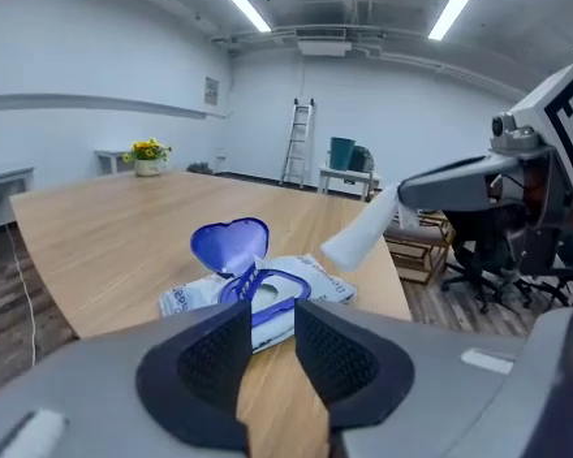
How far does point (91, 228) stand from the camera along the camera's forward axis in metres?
0.303

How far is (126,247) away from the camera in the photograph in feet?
0.921

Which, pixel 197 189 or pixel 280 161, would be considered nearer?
pixel 197 189

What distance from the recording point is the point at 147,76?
1967 millimetres

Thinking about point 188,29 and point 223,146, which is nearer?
point 188,29

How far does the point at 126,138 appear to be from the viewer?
2153 mm

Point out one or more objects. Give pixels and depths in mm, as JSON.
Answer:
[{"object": "wipe", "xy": [358, 232], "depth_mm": 169}]

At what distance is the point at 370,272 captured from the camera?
1.043ft

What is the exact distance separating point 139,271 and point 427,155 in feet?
14.255

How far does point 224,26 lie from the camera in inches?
93.92

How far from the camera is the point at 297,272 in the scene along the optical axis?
253mm

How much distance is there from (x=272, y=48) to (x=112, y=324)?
4996 mm

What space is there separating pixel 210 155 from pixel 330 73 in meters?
3.100

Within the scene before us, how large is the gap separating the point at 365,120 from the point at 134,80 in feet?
13.002

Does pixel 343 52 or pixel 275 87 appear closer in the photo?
pixel 343 52

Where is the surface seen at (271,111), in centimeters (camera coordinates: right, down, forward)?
(-29.5, -250.3, 369.4)

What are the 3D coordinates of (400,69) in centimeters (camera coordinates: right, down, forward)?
(223.9, -292.7, 271.8)

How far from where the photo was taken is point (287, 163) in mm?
3885
